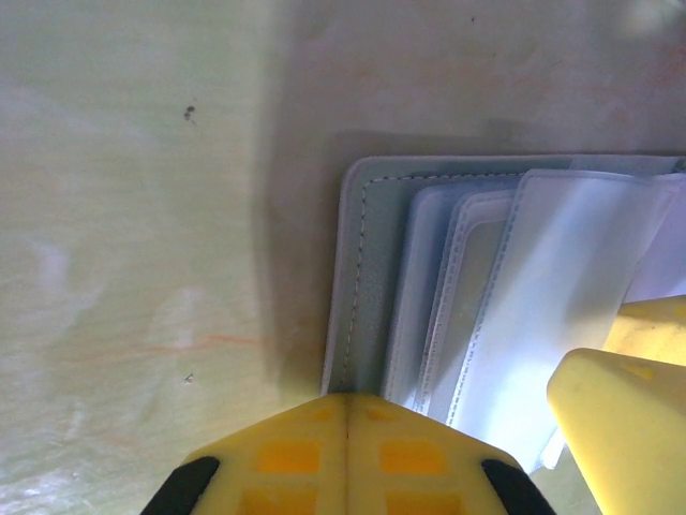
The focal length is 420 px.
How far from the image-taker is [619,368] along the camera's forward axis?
0.274ft

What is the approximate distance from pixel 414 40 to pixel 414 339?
0.188ft

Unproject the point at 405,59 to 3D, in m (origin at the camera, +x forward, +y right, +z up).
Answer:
(0.071, 0.011, 0.033)

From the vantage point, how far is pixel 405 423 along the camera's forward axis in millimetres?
76

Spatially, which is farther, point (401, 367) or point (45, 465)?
point (401, 367)

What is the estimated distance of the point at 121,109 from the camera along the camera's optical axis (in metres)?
0.055

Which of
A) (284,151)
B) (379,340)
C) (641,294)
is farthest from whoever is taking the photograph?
(641,294)

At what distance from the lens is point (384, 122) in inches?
2.90

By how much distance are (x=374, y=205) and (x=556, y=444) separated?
0.112 meters

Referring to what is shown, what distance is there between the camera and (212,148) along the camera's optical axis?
0.062 meters

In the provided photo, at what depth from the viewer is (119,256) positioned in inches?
2.46

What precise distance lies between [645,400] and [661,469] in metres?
0.011

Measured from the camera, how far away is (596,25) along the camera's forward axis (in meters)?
0.087

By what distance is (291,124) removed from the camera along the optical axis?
6.6 centimetres

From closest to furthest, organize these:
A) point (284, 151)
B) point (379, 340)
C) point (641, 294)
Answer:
point (284, 151)
point (379, 340)
point (641, 294)

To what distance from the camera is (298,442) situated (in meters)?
0.070

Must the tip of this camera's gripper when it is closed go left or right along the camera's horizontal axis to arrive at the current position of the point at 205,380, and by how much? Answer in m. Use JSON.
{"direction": "left", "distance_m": 0.027}

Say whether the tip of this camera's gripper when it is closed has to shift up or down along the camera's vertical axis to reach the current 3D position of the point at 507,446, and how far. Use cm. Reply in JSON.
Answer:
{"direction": "down", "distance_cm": 2.5}

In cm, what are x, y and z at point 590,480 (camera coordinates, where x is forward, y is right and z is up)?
(8.4, 5.0, -4.5)

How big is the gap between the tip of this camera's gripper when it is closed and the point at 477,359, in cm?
3.1

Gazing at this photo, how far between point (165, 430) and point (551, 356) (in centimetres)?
9.3

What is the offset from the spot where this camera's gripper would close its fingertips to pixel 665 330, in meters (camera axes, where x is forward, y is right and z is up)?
(0.006, 0.077, 0.012)

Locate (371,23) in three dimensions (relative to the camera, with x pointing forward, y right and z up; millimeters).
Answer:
(66, 4, 37)

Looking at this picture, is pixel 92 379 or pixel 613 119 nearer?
pixel 92 379

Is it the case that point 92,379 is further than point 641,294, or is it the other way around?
point 641,294

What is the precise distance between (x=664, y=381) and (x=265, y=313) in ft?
0.249

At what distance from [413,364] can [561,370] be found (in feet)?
0.111
